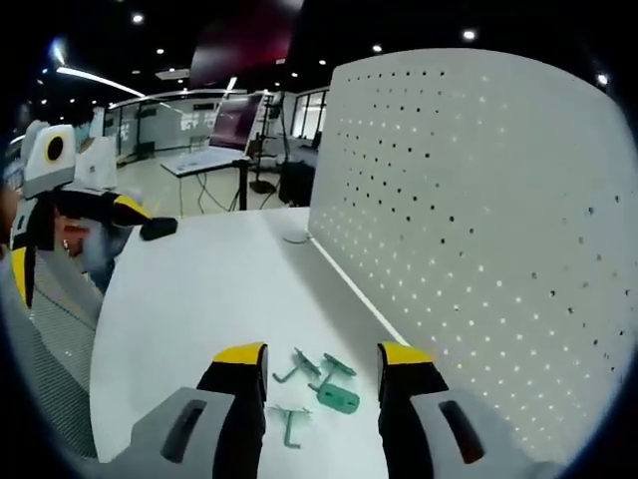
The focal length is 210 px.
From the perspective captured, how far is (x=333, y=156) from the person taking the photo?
0.345 m

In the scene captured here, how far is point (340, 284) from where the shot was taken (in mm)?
348

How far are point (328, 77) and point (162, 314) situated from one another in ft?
18.334

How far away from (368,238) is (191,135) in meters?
6.558

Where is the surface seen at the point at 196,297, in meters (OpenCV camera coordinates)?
(-0.182, 0.074, 0.261)

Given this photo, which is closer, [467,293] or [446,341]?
[467,293]

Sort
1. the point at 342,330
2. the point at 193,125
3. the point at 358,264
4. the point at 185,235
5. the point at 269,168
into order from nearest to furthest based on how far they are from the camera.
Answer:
1. the point at 342,330
2. the point at 358,264
3. the point at 185,235
4. the point at 269,168
5. the point at 193,125

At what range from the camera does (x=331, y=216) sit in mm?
377

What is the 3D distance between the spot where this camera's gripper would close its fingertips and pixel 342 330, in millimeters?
149

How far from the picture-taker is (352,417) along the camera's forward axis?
16.1 cm

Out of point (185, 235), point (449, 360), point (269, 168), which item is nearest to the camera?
point (449, 360)

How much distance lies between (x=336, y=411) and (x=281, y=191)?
9.187 ft

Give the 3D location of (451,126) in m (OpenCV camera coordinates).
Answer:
(0.128, -0.120, 0.156)

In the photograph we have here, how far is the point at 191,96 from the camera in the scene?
4060 millimetres

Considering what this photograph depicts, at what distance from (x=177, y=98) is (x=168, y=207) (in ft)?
15.264

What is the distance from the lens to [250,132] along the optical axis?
1.943 feet

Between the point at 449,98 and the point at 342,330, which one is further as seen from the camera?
the point at 342,330

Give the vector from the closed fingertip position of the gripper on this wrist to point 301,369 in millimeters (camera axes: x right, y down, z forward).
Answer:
(-35, 82, 79)

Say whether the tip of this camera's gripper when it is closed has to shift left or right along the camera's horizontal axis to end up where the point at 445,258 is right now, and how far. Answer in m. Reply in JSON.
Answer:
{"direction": "right", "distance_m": 0.116}

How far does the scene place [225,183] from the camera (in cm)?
314.2

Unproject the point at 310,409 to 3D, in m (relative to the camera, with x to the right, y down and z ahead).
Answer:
(-0.012, 0.164, 0.166)

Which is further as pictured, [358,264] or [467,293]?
[358,264]

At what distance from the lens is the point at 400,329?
0.840 ft

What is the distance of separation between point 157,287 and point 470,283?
41.4 centimetres

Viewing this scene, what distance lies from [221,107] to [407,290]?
97.8cm

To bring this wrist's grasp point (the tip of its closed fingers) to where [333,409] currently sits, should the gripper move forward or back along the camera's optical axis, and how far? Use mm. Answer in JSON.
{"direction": "forward", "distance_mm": 41}

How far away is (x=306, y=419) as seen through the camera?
0.155 meters
